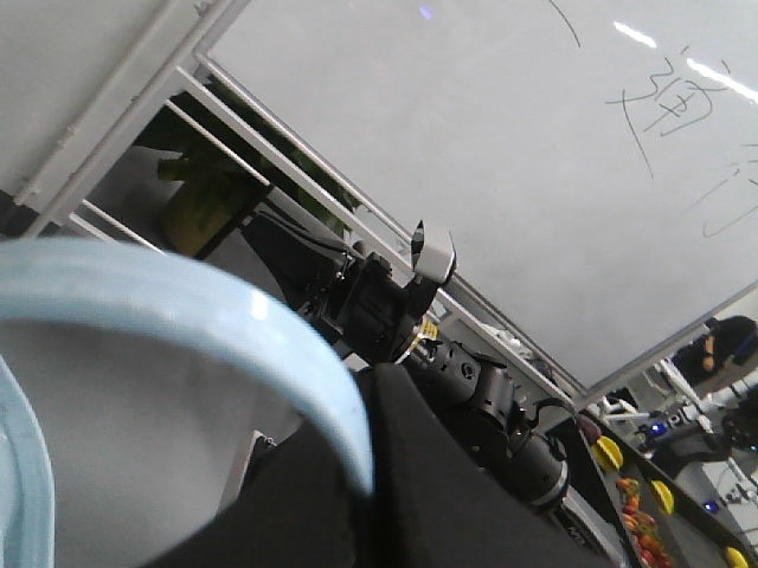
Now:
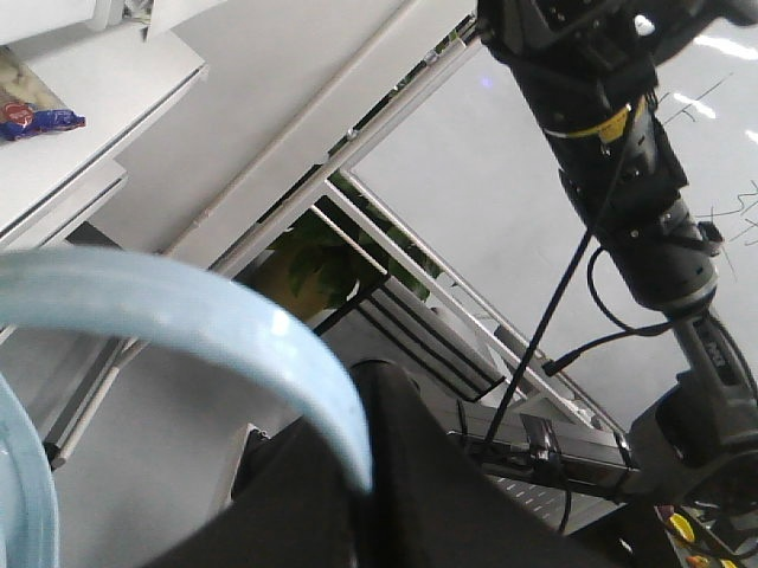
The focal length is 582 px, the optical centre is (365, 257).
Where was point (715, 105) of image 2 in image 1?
out of view
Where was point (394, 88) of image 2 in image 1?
out of view
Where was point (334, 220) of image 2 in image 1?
[208, 125]
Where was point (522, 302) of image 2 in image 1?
[424, 211]
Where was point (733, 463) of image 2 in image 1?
moved
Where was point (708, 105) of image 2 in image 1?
out of view
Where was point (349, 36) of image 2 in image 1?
out of view
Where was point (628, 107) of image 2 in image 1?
moved
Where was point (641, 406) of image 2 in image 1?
[557, 323]
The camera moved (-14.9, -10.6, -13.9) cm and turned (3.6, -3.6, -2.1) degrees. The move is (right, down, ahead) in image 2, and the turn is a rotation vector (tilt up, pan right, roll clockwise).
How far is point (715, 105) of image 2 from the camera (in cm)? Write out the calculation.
Match in image 1: out of view, so can't triangulate
Depth by eye: about 103.2 cm
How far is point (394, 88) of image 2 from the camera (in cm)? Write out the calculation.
Match in image 1: out of view, so can't triangulate
Depth by eye: about 132.2 cm
